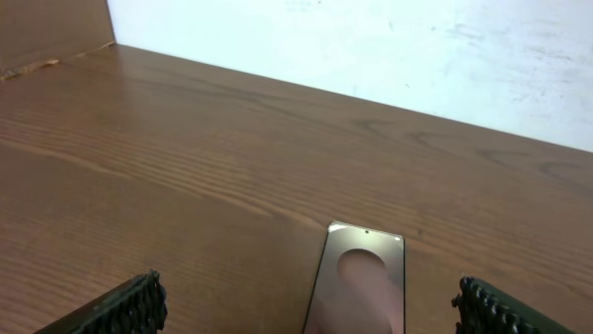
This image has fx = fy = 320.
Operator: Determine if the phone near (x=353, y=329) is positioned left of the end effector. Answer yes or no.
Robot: No
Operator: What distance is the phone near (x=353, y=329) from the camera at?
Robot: 24.8 centimetres
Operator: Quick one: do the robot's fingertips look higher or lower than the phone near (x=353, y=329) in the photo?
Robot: Higher
